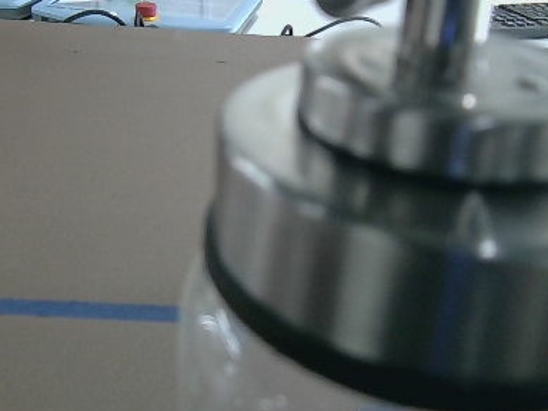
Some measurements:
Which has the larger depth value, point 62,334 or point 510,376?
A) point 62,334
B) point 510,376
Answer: A
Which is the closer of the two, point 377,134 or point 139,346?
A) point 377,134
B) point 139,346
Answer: A
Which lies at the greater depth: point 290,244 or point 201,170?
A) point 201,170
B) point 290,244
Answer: A
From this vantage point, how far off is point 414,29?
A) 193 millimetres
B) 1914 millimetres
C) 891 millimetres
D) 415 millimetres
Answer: A
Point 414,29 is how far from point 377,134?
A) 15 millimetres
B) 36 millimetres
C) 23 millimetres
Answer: B
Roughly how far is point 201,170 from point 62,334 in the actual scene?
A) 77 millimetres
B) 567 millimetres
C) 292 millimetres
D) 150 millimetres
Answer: D
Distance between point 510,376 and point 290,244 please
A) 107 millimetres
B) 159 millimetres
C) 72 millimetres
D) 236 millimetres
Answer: C
